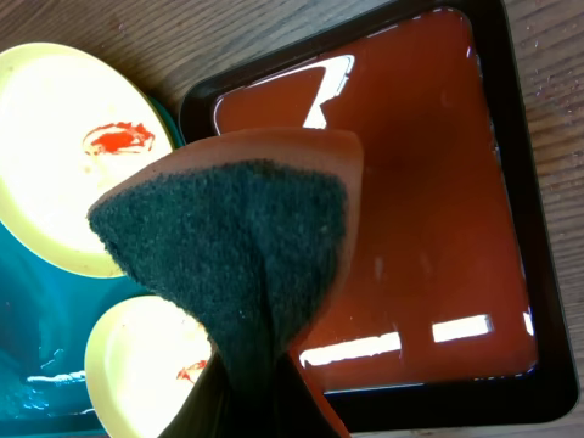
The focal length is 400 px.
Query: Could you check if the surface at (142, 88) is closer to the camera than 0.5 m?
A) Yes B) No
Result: A
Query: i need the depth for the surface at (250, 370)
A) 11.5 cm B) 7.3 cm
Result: B
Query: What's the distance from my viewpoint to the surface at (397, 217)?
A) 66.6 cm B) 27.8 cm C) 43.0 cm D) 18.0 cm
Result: B
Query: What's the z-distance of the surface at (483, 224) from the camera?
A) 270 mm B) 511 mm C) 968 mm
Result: A
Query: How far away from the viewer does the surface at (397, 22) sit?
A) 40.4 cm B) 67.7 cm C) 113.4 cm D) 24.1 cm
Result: D
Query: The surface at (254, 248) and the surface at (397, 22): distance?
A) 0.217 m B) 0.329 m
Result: A
